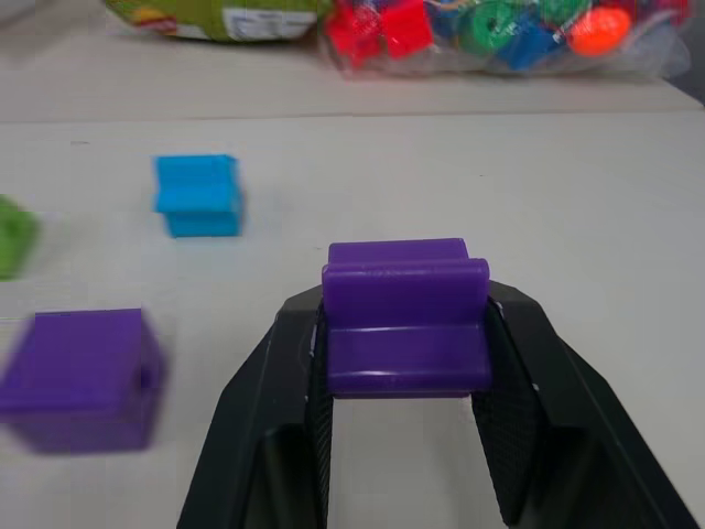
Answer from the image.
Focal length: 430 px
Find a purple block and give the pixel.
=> (405,315)
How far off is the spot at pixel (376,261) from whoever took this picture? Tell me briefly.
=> Approximately 8.0 cm.
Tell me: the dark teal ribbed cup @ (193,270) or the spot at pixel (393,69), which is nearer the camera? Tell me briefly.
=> This photo doesn't show any dark teal ribbed cup.
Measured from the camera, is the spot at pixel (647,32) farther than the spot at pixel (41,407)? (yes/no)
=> yes
